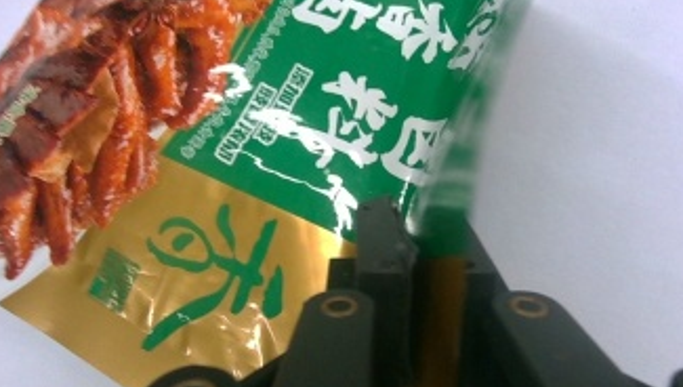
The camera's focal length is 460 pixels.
Tell me the distance from the viewpoint to the surface at (154, 173). Roughly is fine.
136 mm
Which is more close to camera, the surface at (32, 66) or the surface at (587, 11)?
the surface at (587, 11)
Report the point-to-point distance between the surface at (217, 32) and the surface at (154, 173). Roughly is fine.
51 mm
Quick one: the surface at (623, 205) nearer the lens than the surface at (223, 87)?
yes
Estimate the camera's range to the surface at (217, 32). Roughly is fine.
152 mm
